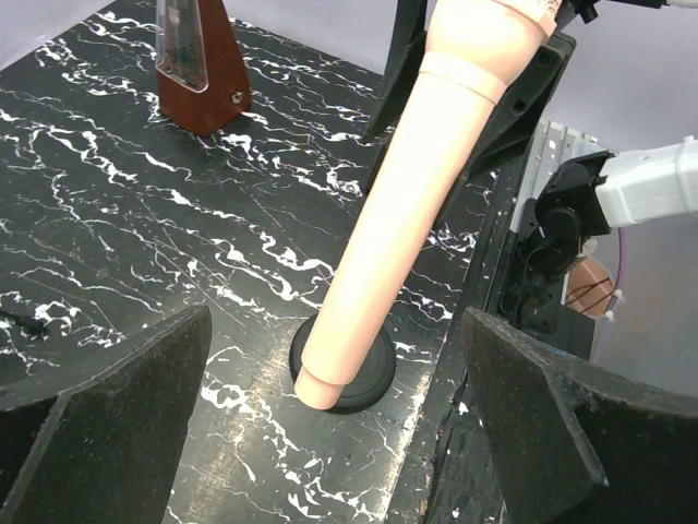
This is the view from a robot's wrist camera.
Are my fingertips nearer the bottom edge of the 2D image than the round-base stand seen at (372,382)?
no

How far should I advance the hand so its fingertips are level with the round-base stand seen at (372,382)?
~0.106 metres

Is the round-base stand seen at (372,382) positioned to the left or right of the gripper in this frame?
right

